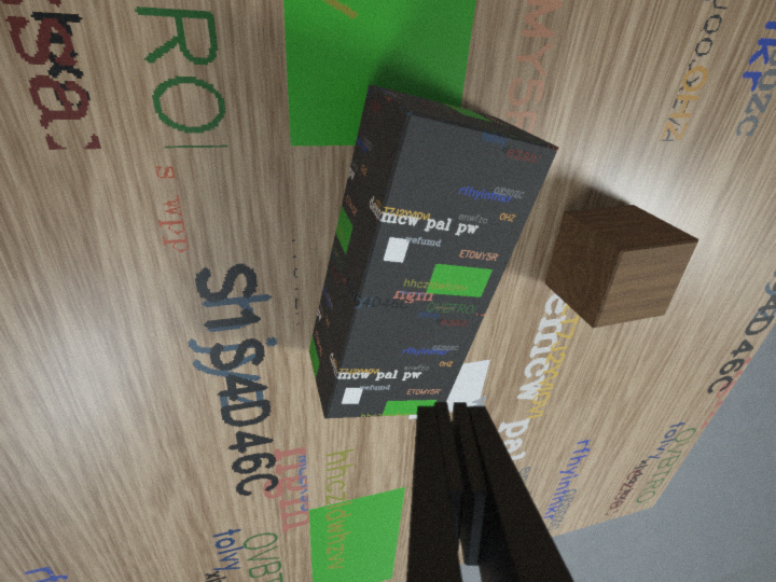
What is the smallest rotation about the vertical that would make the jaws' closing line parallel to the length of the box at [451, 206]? 74°
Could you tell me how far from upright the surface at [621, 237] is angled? 0°
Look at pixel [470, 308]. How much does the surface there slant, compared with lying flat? 0°
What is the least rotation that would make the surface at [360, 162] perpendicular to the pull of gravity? 90°
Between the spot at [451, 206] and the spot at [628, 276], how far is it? 9 cm
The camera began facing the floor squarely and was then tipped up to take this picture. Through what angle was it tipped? 38°
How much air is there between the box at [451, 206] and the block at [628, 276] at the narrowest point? 5 cm
